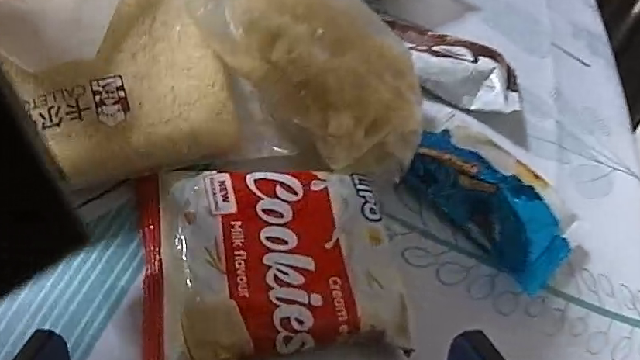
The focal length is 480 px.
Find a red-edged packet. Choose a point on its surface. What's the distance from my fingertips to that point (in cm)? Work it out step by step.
Where the fingertips would meet: pixel (263, 329), depth ~ 12.9 cm
Red-edged packet: pixel (258, 264), depth ~ 13.6 cm
Forward = object depth - fingertip depth = 13.6 - 12.9 = 0.7 cm
Right of the fingertips ~ -0.1 cm
Down from the fingertips ~ -1.7 cm
Total distance = sqrt(forward**2 + right**2 + down**2) = sqrt(0.7**2 + (-0.1)**2 + (-1.7)**2) = 1.8 cm
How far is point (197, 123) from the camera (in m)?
0.153
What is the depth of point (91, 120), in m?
0.142
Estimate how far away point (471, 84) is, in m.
0.199
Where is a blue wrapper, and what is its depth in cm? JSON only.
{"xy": [495, 208], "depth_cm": 15.5}
